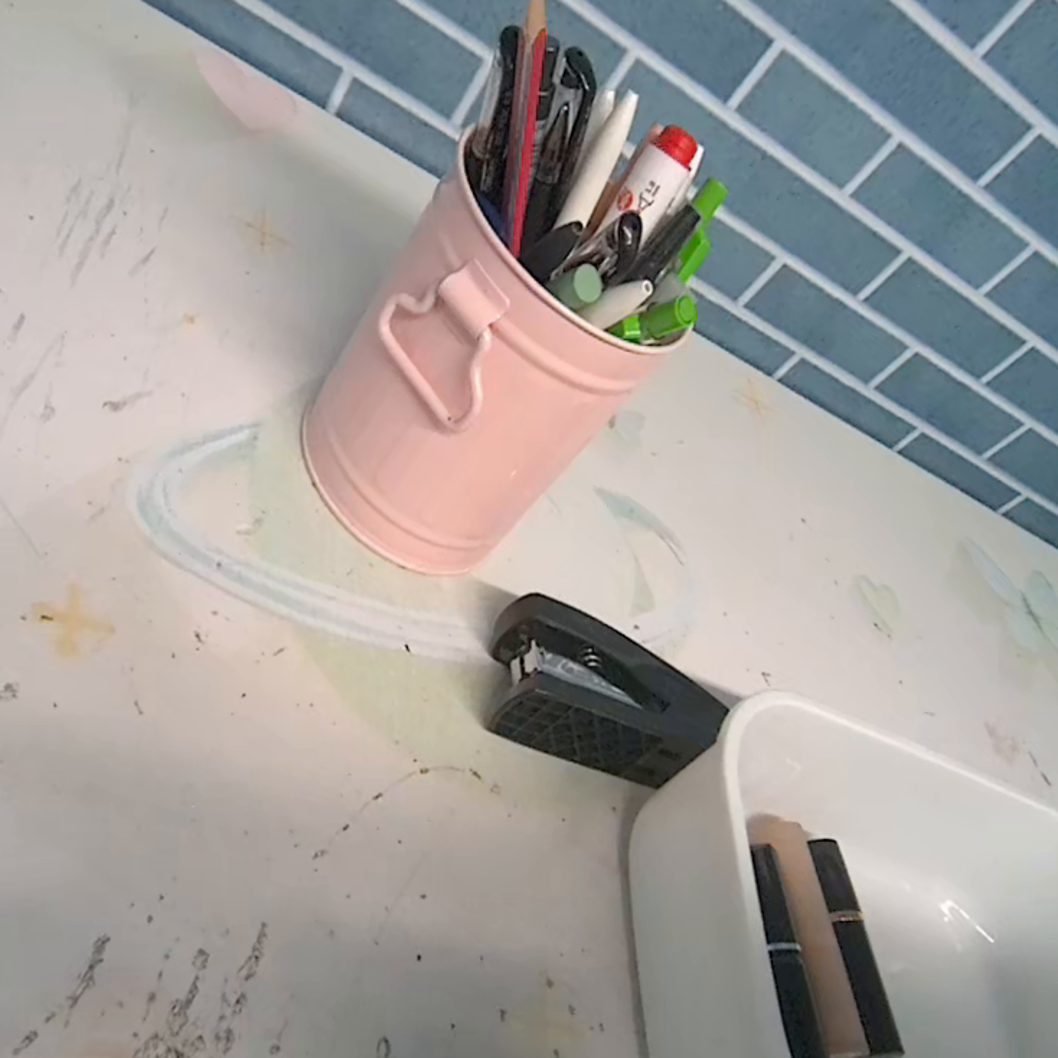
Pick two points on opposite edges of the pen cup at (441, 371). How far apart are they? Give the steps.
Real size ≈ 8.3 cm
Edges: (369, 307), (558, 475)
Size in pixels = √((558 - 369)² + (475 - 307)²) = 253 px
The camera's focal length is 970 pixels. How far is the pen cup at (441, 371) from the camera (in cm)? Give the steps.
Distance = focal length × real size / size in pixels = 970 × 8.3 / 253 = 31.8 cm
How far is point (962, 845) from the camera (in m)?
0.404
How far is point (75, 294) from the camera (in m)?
0.347
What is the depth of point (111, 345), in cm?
34.4
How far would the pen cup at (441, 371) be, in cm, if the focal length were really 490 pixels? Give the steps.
Distance = focal length × real size / size in pixels = 490 × 8.3 / 253 = 16.1 cm
